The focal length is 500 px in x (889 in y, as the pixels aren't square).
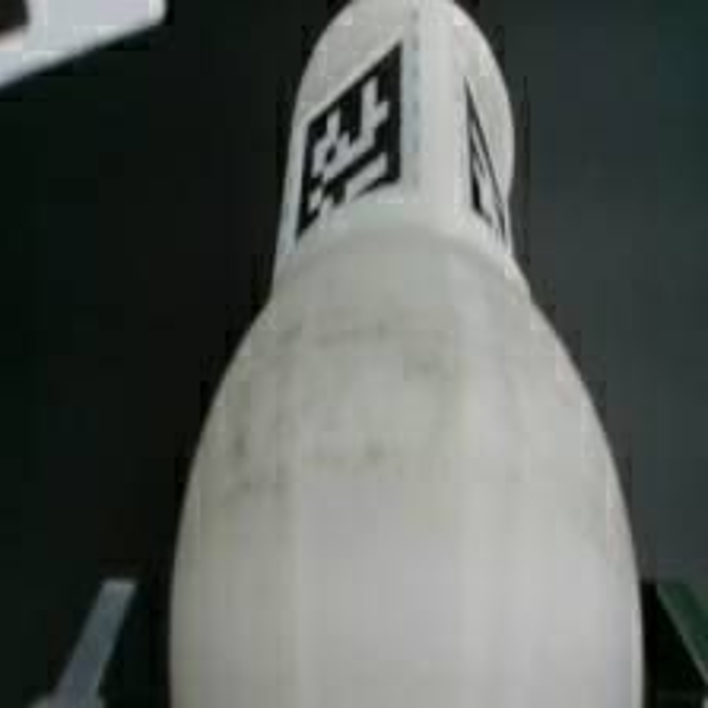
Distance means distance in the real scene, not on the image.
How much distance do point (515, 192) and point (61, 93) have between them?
0.593 feet

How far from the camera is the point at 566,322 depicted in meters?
0.20

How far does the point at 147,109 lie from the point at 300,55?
0.201 ft

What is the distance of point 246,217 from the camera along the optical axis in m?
0.19

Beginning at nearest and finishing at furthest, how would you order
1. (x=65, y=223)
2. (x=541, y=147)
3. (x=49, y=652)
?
1. (x=49, y=652)
2. (x=65, y=223)
3. (x=541, y=147)

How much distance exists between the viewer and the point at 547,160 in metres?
0.21

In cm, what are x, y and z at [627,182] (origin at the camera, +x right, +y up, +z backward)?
(11.6, 4.1, -21.4)

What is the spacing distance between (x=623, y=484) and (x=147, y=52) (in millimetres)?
209

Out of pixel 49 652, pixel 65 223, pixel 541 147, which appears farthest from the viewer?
pixel 541 147

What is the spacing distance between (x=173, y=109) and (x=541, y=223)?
0.493ft

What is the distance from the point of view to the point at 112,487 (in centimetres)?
17.3

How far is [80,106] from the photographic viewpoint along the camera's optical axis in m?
0.19

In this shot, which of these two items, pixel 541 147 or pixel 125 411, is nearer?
pixel 125 411

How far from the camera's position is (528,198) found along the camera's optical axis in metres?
0.21

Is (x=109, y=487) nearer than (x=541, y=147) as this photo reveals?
Yes

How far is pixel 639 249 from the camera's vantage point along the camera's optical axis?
0.21 metres

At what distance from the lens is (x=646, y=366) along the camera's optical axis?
0.20 meters

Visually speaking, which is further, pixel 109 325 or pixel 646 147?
pixel 646 147

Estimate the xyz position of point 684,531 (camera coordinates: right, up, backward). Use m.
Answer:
(0.126, -0.038, -0.191)

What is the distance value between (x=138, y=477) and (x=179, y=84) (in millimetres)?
88

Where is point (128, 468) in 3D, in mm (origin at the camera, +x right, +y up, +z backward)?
(-78, -22, -174)

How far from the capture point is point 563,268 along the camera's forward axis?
0.20m
